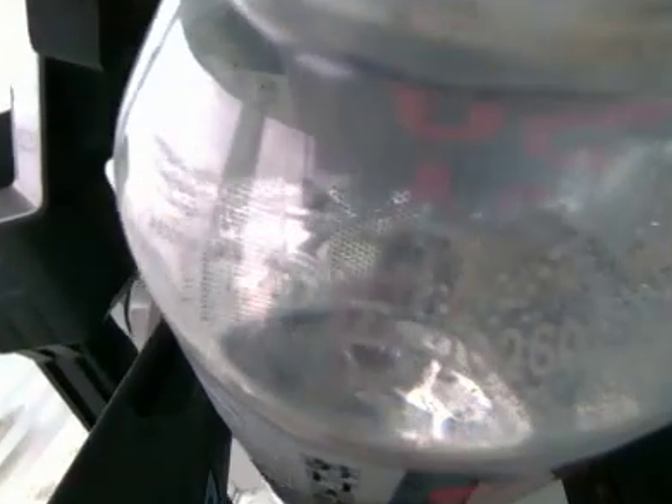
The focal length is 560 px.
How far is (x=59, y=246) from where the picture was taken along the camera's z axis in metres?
0.23

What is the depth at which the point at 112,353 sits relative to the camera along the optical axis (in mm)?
269

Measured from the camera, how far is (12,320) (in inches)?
9.75

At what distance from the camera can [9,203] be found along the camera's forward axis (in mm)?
217

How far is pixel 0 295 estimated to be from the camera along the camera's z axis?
0.24 meters
